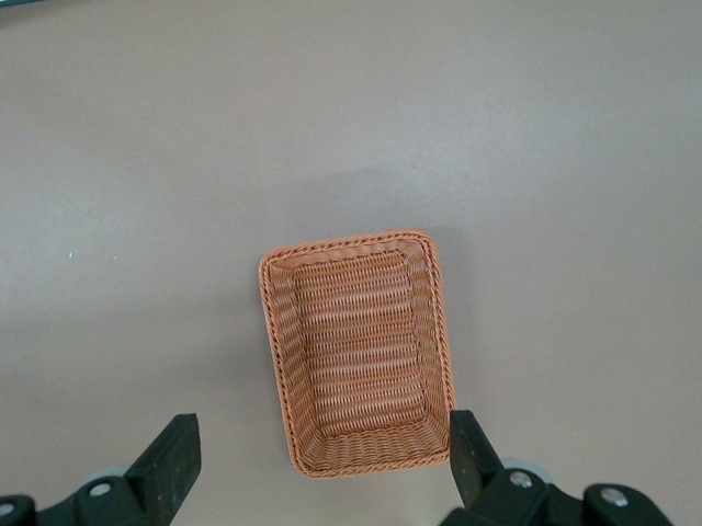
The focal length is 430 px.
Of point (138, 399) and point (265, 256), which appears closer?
point (265, 256)

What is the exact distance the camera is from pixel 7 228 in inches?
25.38

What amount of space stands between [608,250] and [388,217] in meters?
0.32

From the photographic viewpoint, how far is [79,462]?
2.241ft

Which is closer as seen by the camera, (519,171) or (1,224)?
(519,171)

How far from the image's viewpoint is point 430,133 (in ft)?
1.97

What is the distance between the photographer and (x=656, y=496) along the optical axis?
0.65 metres

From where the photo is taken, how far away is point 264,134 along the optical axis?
2.007 ft

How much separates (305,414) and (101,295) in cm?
36.4

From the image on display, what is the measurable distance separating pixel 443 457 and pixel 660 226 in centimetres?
45.4

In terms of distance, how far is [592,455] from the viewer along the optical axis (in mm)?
649

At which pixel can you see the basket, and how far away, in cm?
(357, 350), 64.1 cm

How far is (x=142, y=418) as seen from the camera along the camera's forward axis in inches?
26.39

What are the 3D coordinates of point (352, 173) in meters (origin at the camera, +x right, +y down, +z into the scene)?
(-0.002, -0.131, 0.613)

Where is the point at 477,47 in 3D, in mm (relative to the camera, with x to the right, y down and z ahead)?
(172, -302, 585)

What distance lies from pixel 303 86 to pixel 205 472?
61.6 cm

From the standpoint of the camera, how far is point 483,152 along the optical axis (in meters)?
0.60

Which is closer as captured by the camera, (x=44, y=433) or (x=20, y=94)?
(x=20, y=94)
